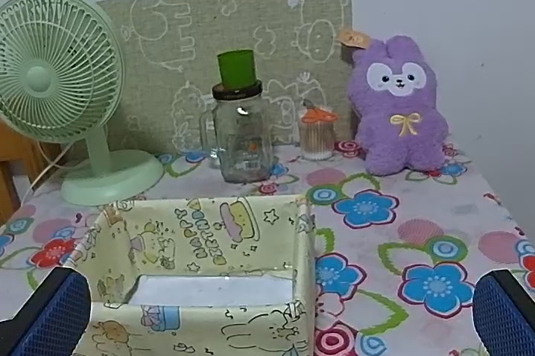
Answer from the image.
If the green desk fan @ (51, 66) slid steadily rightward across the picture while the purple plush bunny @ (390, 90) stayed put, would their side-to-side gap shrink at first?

yes

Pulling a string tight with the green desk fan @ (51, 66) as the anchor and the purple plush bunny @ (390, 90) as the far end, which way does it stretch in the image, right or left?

right

